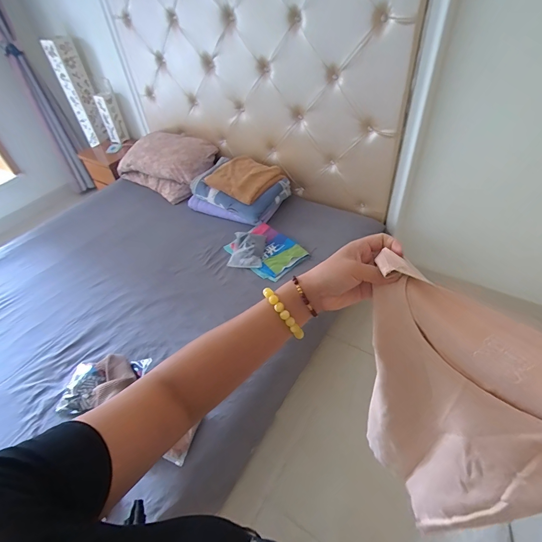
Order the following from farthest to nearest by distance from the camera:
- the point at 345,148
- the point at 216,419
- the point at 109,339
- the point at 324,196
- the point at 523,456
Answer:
the point at 324,196 > the point at 345,148 > the point at 109,339 > the point at 216,419 > the point at 523,456

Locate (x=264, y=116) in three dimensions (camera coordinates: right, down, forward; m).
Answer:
(-0.034, -0.808, 1.713)

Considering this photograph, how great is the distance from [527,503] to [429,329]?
23.1cm

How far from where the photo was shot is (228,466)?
1062 millimetres

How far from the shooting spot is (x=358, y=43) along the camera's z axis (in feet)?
4.17

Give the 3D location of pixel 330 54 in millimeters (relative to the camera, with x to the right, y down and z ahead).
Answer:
(242, -888, 1342)

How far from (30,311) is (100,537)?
1735mm

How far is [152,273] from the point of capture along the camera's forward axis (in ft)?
5.38

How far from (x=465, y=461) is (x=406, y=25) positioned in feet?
4.57

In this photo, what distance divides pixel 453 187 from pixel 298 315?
1.48 m

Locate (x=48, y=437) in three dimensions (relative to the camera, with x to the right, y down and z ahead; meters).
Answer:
(-0.184, 0.137, 0.270)

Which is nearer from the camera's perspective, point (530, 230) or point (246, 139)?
point (530, 230)

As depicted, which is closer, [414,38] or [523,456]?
[523,456]

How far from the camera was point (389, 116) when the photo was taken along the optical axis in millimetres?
1434

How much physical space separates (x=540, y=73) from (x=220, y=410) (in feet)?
5.50

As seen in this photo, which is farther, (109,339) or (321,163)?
(321,163)

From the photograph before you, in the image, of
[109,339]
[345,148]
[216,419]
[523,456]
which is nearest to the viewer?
[523,456]

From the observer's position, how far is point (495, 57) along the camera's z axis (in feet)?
3.93

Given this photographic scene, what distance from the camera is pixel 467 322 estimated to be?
0.35 meters

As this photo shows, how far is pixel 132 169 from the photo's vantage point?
7.255 feet

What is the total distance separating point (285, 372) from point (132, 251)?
3.624ft

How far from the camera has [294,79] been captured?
148.6 cm

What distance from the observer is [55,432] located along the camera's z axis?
27.7 centimetres
